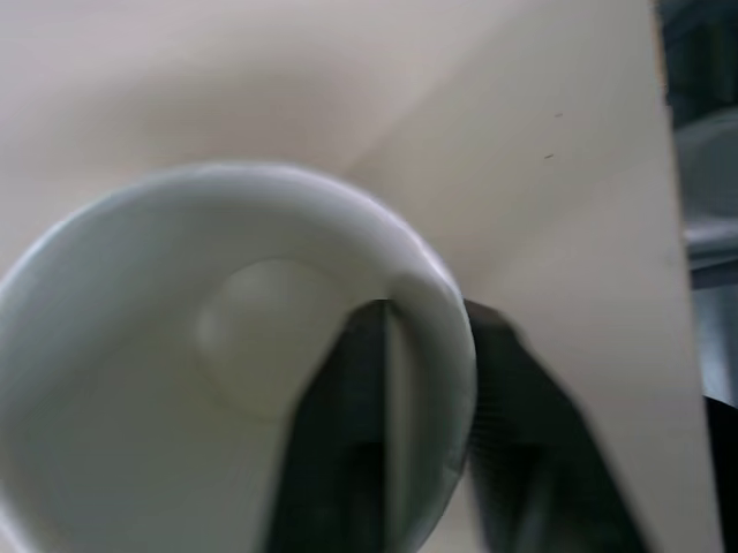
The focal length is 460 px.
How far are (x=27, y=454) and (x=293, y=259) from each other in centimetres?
7.8

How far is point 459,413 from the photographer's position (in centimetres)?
7.1

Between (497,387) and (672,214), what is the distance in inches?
5.51

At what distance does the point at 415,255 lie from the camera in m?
0.076

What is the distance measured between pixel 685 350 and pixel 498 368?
134mm

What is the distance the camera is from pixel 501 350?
69 mm

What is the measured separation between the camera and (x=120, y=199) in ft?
0.221

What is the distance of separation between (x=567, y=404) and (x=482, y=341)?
1.5 cm

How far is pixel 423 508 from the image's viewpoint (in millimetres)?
69

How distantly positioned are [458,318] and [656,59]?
156 mm

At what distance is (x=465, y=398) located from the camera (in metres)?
0.071

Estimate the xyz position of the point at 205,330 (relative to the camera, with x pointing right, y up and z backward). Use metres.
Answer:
(-0.048, -0.015, -0.133)

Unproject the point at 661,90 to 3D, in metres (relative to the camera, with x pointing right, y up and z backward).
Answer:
(0.106, 0.069, -0.164)

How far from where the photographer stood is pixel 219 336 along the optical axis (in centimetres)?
13.4

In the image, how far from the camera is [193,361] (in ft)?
0.423

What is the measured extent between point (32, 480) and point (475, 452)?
68 millimetres

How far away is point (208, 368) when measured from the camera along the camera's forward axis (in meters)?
0.133

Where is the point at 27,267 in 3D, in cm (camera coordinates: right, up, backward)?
(-5.2, 0.2, -6.7)
